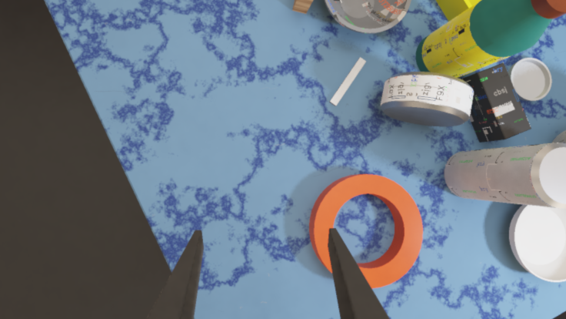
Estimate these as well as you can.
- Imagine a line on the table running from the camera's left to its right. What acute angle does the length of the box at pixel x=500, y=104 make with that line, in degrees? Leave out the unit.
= 69
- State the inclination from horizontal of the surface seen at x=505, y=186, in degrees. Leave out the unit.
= 90
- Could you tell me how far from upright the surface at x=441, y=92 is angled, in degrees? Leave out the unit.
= 82
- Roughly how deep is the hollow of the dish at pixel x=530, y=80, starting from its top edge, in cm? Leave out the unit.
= 0.6
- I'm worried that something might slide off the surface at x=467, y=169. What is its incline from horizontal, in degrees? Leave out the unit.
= 90
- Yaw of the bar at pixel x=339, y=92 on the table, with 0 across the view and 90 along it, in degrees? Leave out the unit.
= 55
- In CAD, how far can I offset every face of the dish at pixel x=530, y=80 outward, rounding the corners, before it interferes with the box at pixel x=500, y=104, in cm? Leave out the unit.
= 2.7
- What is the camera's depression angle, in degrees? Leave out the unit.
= 81
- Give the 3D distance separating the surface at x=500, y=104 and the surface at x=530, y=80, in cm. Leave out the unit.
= 8.9
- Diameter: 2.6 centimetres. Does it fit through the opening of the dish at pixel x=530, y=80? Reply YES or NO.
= YES
